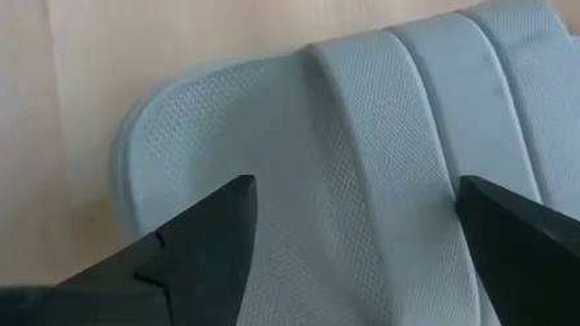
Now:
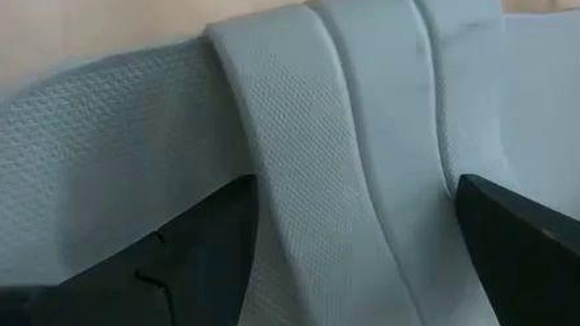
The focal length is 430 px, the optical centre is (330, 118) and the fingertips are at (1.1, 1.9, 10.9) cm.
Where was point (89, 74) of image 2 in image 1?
[219, 77]
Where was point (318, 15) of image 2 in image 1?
[400, 40]
